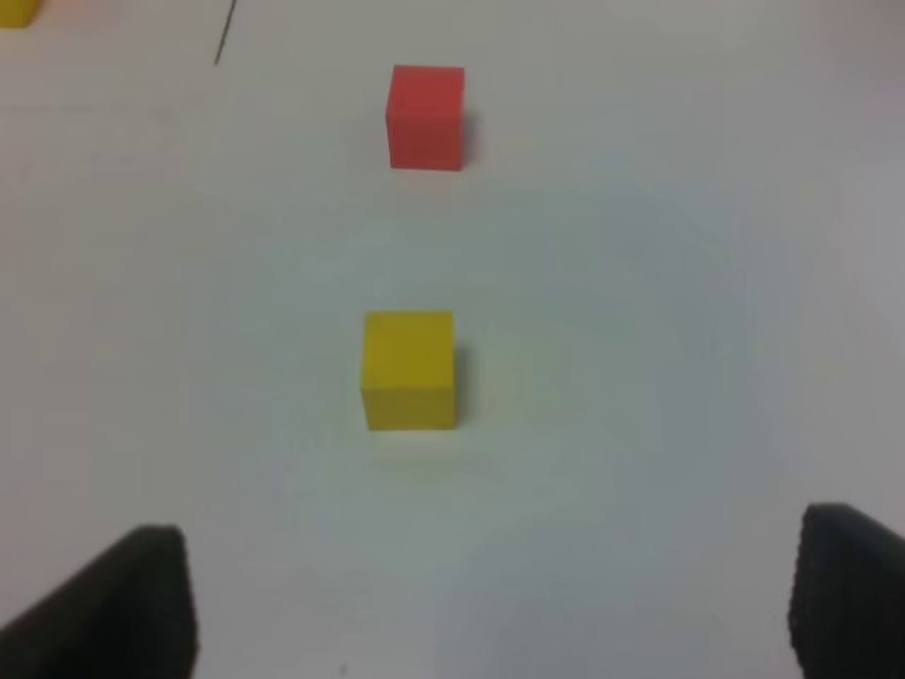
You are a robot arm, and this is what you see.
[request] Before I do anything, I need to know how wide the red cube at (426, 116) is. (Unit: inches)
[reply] 1.6 in
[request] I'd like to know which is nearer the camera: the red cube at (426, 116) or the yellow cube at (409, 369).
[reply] the yellow cube
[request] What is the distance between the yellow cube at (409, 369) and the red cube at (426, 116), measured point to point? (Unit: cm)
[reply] 16.2 cm
